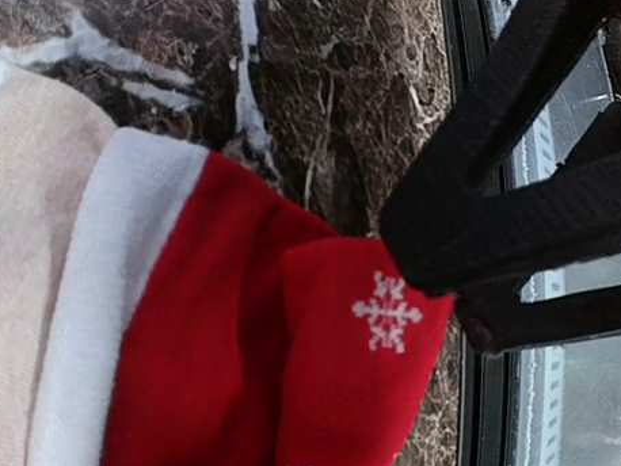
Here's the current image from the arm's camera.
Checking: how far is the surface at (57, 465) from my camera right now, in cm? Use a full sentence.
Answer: In camera coordinates, the surface at (57, 465) has a depth of 6.3 cm.
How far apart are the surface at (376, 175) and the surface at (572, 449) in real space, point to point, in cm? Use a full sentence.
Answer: The surface at (572, 449) lies at a distance from the surface at (376, 175) of about 24.9 cm.
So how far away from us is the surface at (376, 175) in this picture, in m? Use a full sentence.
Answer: The camera sees the surface at (376, 175) at a depth of 0.133 m.
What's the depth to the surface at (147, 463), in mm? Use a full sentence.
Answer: The surface at (147, 463) is at a depth of 73 mm.
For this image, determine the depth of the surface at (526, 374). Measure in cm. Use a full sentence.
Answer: The surface at (526, 374) appears at a camera distance of 19.5 cm.
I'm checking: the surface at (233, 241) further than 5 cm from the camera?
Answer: Yes.
